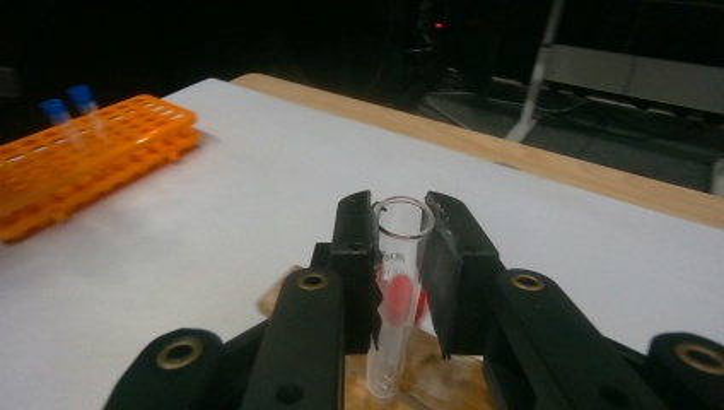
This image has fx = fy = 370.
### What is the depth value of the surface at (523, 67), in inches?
80 inches

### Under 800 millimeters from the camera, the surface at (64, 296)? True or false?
true

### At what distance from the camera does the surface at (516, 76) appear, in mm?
2068 millimeters

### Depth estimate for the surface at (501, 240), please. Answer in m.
0.36 meters

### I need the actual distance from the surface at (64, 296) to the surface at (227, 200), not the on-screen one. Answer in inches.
7 inches

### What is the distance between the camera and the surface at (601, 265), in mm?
330 millimeters

